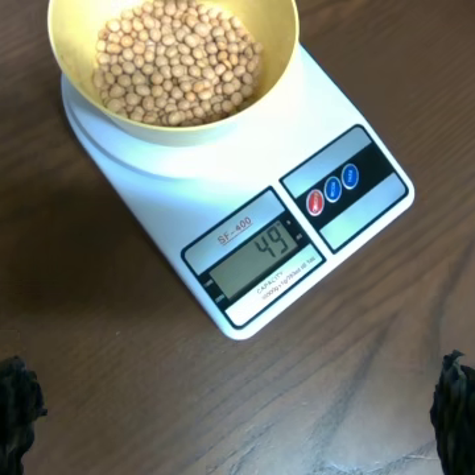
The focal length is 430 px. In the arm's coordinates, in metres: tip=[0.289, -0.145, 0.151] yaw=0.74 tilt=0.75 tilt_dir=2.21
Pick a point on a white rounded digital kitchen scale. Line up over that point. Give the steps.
White rounded digital kitchen scale: pixel (251, 158)
Going straight down, the gripper lands at: (212, 374)
Offset right in the image: about 0.017 m
Offset up in the image: about 0.121 m
Image right, in the arm's axes = (cos(yaw), sin(yaw)) = (cos(0.74), sin(0.74)) = (0.738, 0.674)
Image up, in the arm's axes = (-sin(yaw), cos(yaw)) = (-0.674, 0.738)
Move = offset right * image right + offset up * image up = 0.017 * (0.738, 0.674) + 0.121 * (-0.674, 0.738) = (-0.069, 0.101) m
Goal = tip + move = (0.289, -0.145) + (-0.069, 0.101) = (0.220, -0.044) m
Length of the move = sqrt((-0.069)^2 + 0.101^2) = 0.122 m
Lined up before the move (within 0.02 m)? 0.122 >= 0.02, so no
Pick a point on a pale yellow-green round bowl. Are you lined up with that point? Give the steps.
Pale yellow-green round bowl: pixel (73, 60)
Going straight down, the gripper lands at: (212, 374)
Offset right in the image: about -0.074 m
Offset up in the image: about 0.143 m
Image right, in the arm's axes = (cos(yaw), sin(yaw)) = (cos(0.74), sin(0.74)) = (0.738, 0.674)
Image up, in the arm's axes = (-sin(yaw), cos(yaw)) = (-0.674, 0.738)
Move = offset right * image right + offset up * image up = -0.074 * (0.738, 0.674) + 0.143 * (-0.674, 0.738) = (-0.151, 0.056) m
Goal = tip + move = (0.289, -0.145) + (-0.151, 0.056) = (0.138, -0.089) m
Length of the move = sqrt((-0.151)^2 + 0.056^2) = 0.161 m
Lined up (within 0.02 m)? 0.161 >= 0.02, so no
